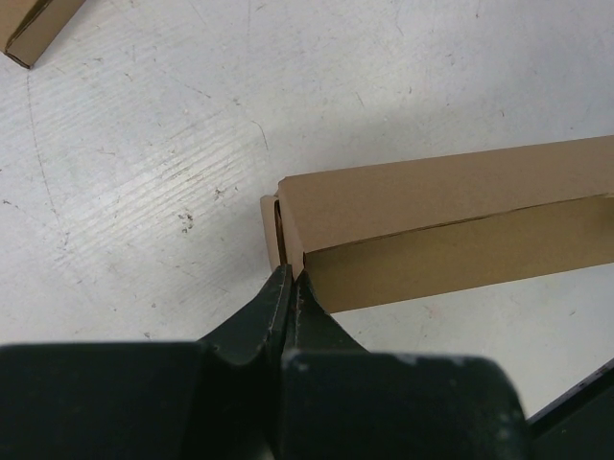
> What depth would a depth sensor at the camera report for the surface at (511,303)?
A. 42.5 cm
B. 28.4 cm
B.
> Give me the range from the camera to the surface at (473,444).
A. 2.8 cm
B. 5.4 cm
A.
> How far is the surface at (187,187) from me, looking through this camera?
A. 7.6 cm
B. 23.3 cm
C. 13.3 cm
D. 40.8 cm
B.
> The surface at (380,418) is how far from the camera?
3.0 cm
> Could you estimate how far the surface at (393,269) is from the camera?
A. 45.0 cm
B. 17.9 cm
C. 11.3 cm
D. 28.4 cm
B.
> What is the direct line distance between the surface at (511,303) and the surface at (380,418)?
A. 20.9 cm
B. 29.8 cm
B.
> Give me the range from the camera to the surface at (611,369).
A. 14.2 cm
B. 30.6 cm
B.
